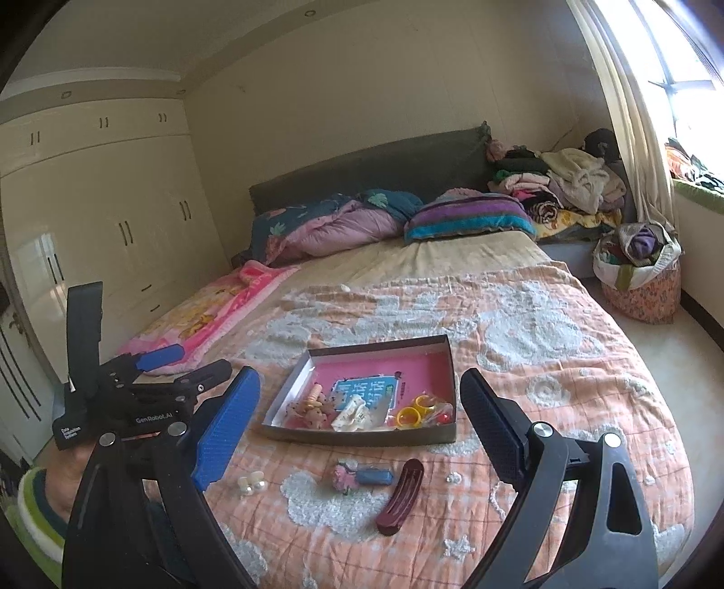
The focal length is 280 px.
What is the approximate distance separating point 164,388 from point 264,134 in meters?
2.835

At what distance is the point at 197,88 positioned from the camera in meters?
2.145

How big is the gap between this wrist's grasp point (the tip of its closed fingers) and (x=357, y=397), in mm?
332

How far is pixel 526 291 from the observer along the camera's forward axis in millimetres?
637

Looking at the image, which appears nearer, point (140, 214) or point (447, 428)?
point (447, 428)

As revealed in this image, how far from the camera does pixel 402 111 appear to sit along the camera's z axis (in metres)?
1.940

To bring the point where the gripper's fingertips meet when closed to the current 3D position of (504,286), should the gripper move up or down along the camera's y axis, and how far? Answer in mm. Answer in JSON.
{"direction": "up", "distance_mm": 67}

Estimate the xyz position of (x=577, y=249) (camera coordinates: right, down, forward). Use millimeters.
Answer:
(1281, -277, 1247)

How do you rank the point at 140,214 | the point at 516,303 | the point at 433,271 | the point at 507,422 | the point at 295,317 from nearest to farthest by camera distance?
the point at 507,422 < the point at 516,303 < the point at 295,317 < the point at 433,271 < the point at 140,214

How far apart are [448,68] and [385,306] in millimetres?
2208

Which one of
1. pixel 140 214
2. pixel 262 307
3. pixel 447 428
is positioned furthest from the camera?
pixel 140 214

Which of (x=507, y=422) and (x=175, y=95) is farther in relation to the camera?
(x=175, y=95)

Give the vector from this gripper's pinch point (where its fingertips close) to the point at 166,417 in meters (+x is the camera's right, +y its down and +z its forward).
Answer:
(-0.123, 0.039, 0.002)

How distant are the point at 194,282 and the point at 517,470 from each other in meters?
3.044

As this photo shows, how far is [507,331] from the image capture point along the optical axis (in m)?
0.524

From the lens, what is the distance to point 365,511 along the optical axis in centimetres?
27.4

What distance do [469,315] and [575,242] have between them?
126.1cm

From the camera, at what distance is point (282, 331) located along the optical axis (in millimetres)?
788

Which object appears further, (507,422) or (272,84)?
(272,84)

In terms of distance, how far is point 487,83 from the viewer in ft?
5.205

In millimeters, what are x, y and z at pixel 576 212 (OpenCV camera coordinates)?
(1309, -509, 1244)

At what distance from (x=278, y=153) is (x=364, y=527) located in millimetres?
2793

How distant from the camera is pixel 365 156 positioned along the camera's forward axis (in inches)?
82.19

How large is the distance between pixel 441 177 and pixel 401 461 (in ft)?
6.635

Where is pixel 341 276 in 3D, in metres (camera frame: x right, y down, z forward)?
(-0.075, -0.085, 1.157)

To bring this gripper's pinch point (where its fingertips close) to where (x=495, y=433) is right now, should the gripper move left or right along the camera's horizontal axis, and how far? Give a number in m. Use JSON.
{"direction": "right", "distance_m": 0.046}

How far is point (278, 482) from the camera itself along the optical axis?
13.15 inches
